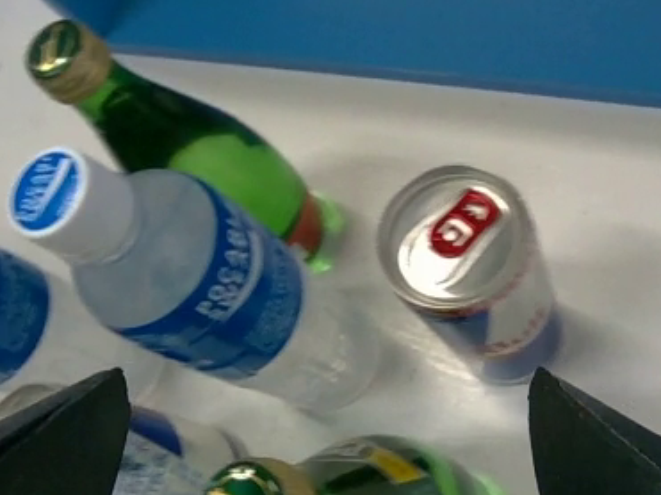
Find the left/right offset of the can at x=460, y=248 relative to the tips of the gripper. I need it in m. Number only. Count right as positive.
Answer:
0.04
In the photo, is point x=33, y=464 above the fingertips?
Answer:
no
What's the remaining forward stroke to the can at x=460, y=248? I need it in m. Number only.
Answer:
0.08
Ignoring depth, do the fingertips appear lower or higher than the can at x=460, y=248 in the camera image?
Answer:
lower
